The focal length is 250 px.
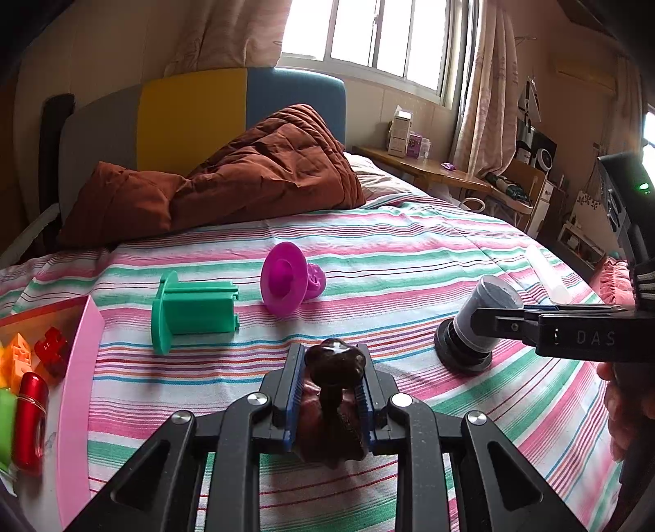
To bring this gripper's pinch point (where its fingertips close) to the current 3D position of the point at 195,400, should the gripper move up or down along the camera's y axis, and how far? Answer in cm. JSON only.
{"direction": "down", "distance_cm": 3.4}

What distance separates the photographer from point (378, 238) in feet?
1.081

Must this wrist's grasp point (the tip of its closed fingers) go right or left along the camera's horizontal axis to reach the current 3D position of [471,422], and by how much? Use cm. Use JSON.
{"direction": "right", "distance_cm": 4.5}

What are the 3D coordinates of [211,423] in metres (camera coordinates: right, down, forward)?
(-0.037, 0.044, 0.067)

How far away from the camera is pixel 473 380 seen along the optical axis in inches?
6.44

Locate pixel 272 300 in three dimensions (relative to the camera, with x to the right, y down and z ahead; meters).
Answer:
(-0.042, 0.012, 0.197)

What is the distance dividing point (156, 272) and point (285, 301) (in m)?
0.147

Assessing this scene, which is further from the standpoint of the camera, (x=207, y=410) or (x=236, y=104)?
(x=236, y=104)

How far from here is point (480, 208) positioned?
34.66 inches

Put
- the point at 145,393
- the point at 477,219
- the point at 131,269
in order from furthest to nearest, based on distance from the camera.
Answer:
the point at 477,219, the point at 131,269, the point at 145,393

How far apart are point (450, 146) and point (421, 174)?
92.3 centimetres

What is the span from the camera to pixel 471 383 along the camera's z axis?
0.161m

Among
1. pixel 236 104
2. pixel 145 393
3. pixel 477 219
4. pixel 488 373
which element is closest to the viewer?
pixel 145 393

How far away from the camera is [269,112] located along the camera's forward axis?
68.7 centimetres

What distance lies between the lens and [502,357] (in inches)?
7.21

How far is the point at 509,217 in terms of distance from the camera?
1.450m

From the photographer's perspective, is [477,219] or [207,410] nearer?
[207,410]

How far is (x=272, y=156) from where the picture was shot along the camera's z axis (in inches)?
14.97

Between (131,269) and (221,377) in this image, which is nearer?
(221,377)

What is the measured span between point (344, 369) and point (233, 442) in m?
0.049

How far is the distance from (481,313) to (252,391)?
6.19 inches

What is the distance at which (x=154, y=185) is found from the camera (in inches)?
9.85

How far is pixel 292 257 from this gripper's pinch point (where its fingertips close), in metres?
0.083

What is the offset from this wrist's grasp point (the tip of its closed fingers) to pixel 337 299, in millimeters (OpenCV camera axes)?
(12, -23, 93)

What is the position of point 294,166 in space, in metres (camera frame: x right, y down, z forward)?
(-0.050, -0.198, 0.380)

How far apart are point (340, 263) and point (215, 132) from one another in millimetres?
713
